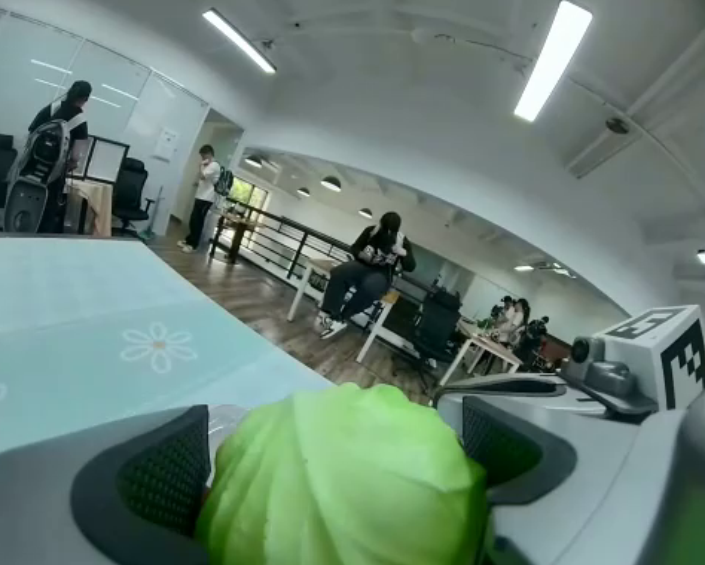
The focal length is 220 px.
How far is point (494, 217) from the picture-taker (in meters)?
2.617

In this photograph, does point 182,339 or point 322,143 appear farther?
point 322,143

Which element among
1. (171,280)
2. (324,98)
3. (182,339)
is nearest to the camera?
(182,339)

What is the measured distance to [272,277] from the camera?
140.39 inches

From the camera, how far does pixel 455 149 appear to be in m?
2.672

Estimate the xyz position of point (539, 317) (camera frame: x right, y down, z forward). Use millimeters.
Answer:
(4977, 840, 5056)

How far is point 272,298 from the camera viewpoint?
276.9cm

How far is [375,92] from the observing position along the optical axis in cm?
287.1

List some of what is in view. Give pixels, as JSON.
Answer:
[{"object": "cabbage", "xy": [345, 518]}]

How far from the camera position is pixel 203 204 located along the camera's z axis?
2856 millimetres

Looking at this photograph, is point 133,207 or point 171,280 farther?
point 133,207

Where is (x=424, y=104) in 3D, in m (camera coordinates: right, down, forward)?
(1.047, -2.508, 2.695)

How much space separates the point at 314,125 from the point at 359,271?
2.786 metres

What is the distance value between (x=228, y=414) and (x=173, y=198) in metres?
3.983

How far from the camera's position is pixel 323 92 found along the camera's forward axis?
312.3 centimetres

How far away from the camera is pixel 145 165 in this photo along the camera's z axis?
2.201 metres

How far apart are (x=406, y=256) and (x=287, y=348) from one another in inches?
55.90

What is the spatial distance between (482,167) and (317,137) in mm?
2447
